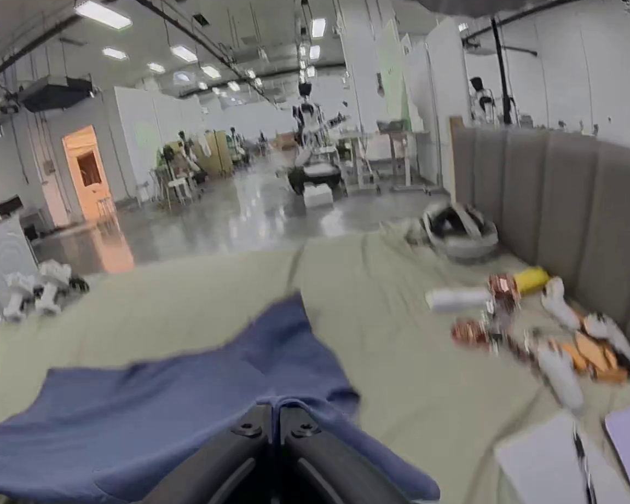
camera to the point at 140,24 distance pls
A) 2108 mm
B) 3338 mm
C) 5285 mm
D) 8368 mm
C

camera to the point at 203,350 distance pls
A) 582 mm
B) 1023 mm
A

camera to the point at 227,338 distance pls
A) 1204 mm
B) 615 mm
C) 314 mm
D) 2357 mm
B

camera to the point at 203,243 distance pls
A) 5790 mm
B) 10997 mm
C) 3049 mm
C

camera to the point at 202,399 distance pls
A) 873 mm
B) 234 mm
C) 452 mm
C

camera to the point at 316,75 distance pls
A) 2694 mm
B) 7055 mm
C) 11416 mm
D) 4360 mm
B

